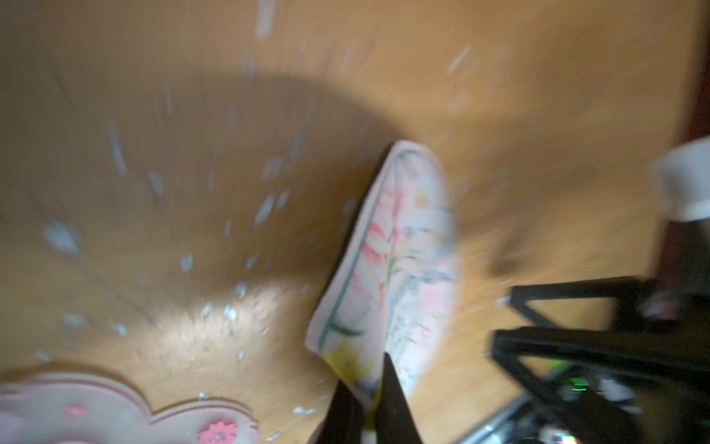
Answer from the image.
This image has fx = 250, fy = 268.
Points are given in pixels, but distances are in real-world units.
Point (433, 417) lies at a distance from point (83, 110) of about 30.6 centimeters.
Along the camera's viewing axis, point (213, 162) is 11.9 centimeters out.
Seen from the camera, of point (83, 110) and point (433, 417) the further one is point (433, 417).
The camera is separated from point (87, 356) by 11.1 centimeters.
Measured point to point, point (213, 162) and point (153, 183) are 2.6 centimeters apart.
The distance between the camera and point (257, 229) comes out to 13.3 centimeters.
